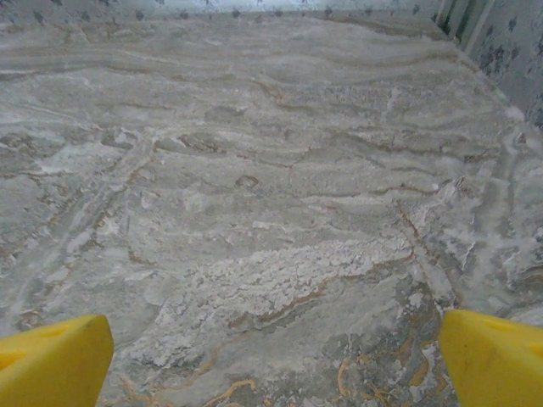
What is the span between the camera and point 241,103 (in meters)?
0.275

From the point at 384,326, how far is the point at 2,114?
0.314 m

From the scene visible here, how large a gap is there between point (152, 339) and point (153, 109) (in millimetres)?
185

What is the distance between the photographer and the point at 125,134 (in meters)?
0.247

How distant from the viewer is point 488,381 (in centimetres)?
7.5

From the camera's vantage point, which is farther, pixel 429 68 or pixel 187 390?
pixel 429 68

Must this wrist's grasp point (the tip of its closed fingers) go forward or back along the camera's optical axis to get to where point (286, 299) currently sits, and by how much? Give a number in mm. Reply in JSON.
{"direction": "forward", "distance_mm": 73}

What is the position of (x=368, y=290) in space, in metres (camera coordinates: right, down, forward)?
(0.050, 0.045, 0.171)

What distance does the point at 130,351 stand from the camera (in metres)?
0.149

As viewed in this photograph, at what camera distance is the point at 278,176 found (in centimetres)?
22.2

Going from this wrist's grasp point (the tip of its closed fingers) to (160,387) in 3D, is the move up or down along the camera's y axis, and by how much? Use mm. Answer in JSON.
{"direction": "down", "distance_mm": 43}

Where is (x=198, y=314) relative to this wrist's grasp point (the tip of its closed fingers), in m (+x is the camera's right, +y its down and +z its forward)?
(-0.037, 0.018, 0.068)

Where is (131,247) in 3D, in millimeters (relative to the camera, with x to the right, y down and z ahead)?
(-79, 24, 185)

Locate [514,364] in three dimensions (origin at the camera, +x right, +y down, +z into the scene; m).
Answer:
(0.049, 0.033, 0.067)

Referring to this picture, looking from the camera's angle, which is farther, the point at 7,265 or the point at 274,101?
the point at 274,101

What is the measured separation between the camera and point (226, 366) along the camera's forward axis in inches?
5.76

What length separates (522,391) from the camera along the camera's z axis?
0.066 m

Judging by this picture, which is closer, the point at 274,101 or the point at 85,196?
the point at 85,196

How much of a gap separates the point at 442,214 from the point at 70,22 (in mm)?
430

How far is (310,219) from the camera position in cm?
20.0

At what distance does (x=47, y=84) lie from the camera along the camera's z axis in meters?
0.289

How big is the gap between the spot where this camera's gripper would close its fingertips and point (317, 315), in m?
0.074

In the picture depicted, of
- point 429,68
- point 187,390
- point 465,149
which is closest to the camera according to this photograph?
point 187,390

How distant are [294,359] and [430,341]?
0.065 m

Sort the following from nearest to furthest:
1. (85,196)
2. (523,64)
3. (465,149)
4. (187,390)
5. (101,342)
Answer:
1. (101,342)
2. (187,390)
3. (85,196)
4. (465,149)
5. (523,64)

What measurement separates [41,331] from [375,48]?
0.366 m

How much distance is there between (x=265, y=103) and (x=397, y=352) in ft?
0.679
